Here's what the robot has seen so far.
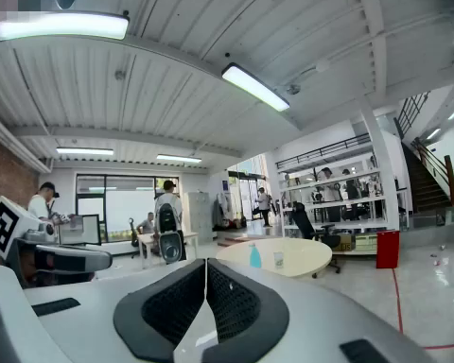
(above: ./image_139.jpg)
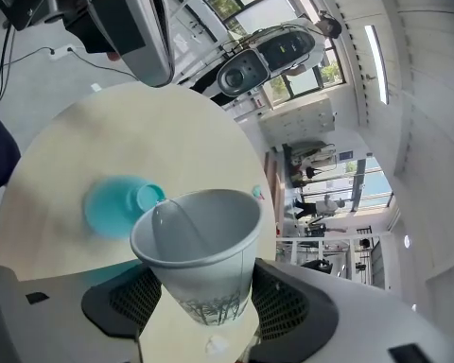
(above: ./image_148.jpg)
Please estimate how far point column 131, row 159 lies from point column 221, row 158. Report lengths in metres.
approx. 0.28 meters
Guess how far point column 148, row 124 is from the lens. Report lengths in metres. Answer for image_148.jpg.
approx. 0.25 meters
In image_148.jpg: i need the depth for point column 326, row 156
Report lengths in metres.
approx. 3.84 meters
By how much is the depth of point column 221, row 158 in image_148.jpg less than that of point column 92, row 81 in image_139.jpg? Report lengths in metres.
0.70 meters
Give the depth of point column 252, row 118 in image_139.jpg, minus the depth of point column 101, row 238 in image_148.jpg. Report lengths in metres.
2.70 meters
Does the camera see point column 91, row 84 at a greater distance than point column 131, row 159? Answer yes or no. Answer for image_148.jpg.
yes
